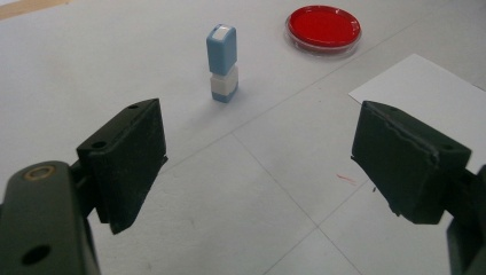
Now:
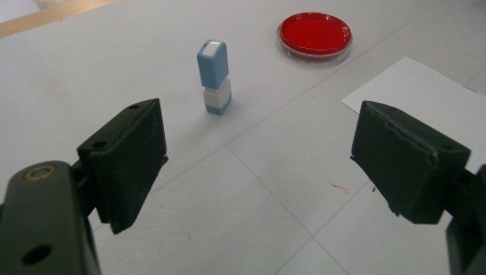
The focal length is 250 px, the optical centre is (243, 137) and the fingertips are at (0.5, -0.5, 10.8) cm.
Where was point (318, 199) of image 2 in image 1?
[323, 190]
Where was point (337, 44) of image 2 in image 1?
[346, 37]
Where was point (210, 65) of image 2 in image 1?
[219, 50]
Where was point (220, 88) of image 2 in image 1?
[228, 75]
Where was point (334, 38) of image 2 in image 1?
[343, 31]
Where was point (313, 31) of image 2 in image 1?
[322, 24]
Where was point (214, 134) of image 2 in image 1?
[220, 122]
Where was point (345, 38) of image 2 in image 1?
[354, 32]
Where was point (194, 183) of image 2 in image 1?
[198, 169]
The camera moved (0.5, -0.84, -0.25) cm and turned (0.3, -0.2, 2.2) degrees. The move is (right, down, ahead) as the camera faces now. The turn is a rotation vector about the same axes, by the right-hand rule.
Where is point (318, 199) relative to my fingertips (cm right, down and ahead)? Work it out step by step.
Match in image 1: (323, 190)
Lens distortion: small
Without the rotation = (323, 190) rotated by (-0.3, 0.2, -2.2) degrees = (326, 188)
Disparity in y = 188 - 199 = -11 px
Pixels from centre = 188 - 137 = 51 px
Depth = (focal length × move down - pixels from centre × move ahead) / disparity = (250 × (-0.84) - 51 × (-0.25)) / (-11) = (-210 - (-12.75)) / (-11) = -197.25 / (-11) = 17.9 cm
Right of the camera = (x - centre x) × depth / focal length = (318 - 243) × 17.9 / 250 = 5.4 cm
Down from the camera = (y - centre y) × depth / focal length = (199 - 137) × 17.9 / 250 = 4.4 cm
Offset = (right, down, depth) - fingertips = (5.4, 4.4, 17.9) - (0.5, -0.5, 10.8) = (4.9, 4.9, 7.1) cm
Between the fingers? no
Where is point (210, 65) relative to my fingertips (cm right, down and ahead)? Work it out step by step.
Match in image 1: (219, 50)
Lens distortion: small
Without the rotation = (219, 50) rotated by (-0.3, 0.2, -2.2) degrees = (217, 52)
Disparity in y = 52 - 65 = -13 px
Pixels from centre = 52 - 137 = -85 px
Depth = (focal length × move down - pixels from centre × move ahead) / disparity = (250 × (-0.84) - (-85) × (-0.25)) / (-13) = (-210 - 21.25) / (-13) = -231.25 / (-13) = 17.8 cm
Right of the camera = (x - centre x) × depth / focal length = (210 - 243) × 17.8 / 250 = -2.3 cm
Down from the camera = (y - centre y) × depth / focal length = (65 - 137) × 17.8 / 250 = -5.1 cm
Offset = (right, down, depth) - fingertips = (-2.3, -5.1, 17.8) - (0.5, -0.5, 10.8) = (-2.8, -4.6, 7.0) cm
Between the fingers? no
